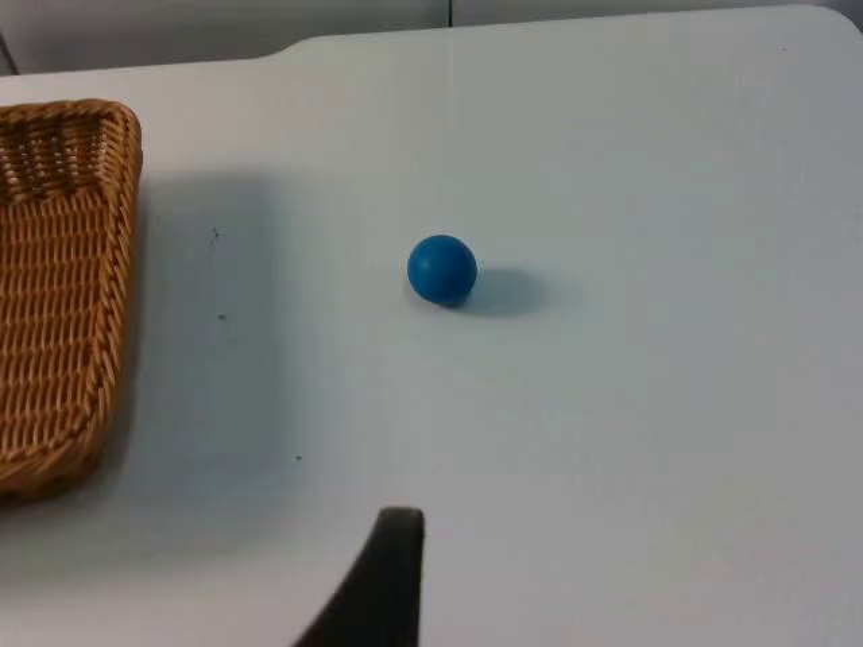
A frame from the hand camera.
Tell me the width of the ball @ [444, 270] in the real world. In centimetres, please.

4.3 centimetres.

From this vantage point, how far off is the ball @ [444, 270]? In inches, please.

19.5 inches.

